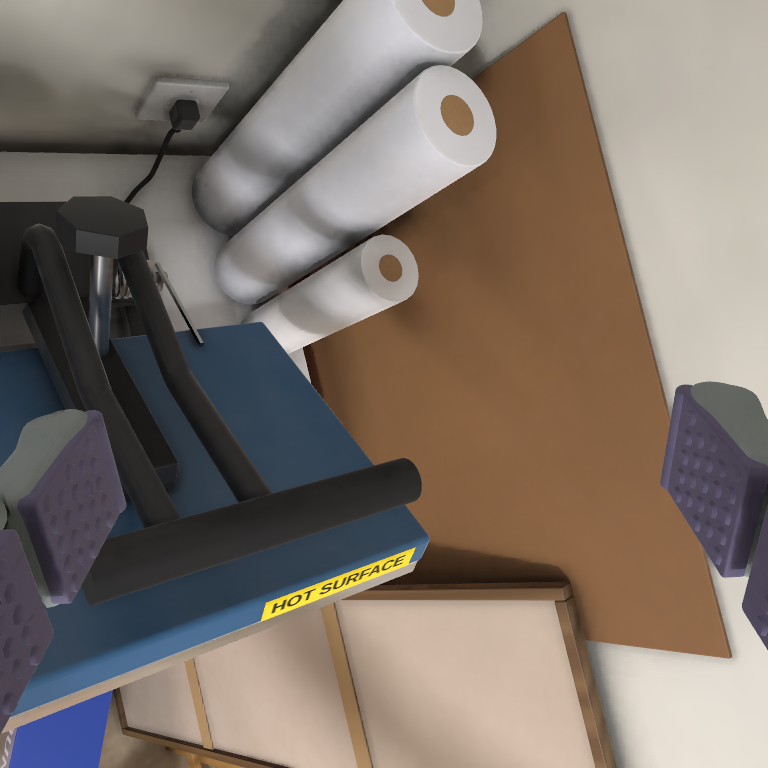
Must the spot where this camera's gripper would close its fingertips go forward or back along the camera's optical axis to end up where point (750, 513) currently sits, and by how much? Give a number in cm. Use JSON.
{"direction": "back", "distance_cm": 2.7}

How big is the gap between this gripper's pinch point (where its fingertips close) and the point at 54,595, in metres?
0.064

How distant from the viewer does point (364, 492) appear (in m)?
0.469

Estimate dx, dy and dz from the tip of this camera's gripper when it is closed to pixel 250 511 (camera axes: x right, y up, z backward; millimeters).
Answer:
(-80, -64, -287)

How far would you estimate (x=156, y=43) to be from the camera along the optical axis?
0.703 m

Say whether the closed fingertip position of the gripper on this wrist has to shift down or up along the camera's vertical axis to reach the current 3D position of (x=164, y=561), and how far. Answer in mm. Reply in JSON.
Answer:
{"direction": "down", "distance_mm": 85}

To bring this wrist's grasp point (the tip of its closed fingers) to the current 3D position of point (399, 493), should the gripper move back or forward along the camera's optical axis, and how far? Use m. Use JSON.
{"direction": "forward", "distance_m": 0.346}

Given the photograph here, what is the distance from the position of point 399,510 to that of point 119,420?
229mm

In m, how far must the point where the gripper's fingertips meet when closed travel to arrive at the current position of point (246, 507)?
0.307

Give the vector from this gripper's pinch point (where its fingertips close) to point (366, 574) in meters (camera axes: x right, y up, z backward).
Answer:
(-0.014, -0.131, -0.400)

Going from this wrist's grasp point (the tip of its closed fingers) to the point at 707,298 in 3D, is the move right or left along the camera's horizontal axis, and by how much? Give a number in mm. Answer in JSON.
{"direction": "right", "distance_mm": 263}

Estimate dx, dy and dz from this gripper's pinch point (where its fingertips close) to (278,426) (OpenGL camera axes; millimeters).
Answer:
(-92, -25, -478)

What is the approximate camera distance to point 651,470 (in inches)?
25.59

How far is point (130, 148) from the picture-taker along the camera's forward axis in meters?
0.914

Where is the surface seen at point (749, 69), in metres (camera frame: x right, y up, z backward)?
(0.271, 0.233, -0.533)

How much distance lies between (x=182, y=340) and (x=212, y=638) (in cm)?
30.0

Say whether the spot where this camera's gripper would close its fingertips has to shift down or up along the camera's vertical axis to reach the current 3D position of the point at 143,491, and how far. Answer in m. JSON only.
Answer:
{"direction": "down", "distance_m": 0.052}

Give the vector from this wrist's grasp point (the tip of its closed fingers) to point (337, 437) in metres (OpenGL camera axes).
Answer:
(-0.042, -0.035, -0.488)

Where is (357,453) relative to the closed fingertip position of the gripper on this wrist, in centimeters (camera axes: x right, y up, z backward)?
(-2.4, -4.8, -47.9)

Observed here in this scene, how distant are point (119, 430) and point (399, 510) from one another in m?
0.228
